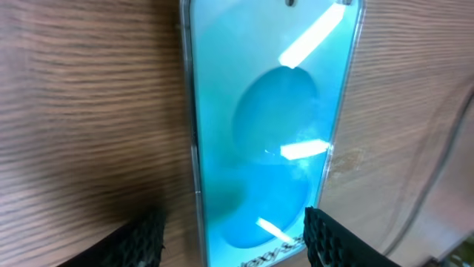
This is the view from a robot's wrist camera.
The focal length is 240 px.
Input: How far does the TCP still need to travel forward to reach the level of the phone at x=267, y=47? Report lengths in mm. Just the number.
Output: 14
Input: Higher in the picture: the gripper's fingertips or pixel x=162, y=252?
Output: the gripper's fingertips
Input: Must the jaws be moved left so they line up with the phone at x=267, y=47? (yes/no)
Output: no
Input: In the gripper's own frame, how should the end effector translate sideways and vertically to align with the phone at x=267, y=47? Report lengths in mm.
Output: 11 to the right and 63 up
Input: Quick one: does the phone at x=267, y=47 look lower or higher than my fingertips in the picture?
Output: higher
